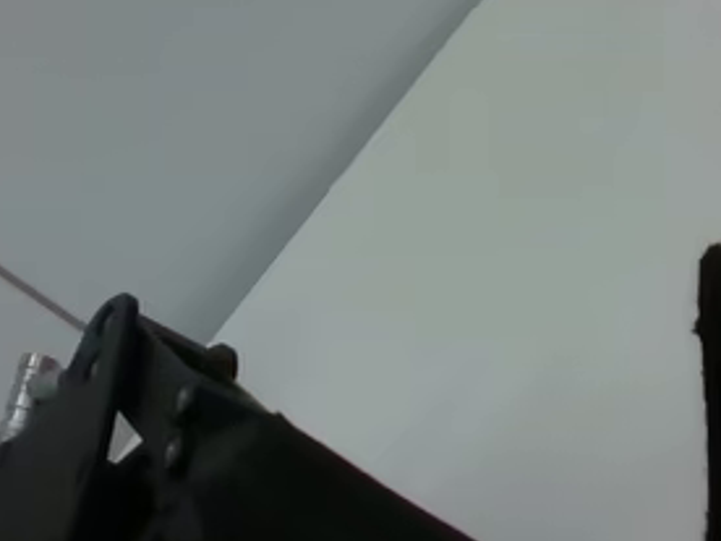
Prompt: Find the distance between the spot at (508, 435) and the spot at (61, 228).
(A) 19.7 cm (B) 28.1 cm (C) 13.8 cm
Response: B

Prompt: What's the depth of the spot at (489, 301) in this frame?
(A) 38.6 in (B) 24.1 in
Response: B

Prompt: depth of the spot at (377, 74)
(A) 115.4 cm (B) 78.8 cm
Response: B

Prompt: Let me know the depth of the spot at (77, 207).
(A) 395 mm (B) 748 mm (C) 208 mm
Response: B

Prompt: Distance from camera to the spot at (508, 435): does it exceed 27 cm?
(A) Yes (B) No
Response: A

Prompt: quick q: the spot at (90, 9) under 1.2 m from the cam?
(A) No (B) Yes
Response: B

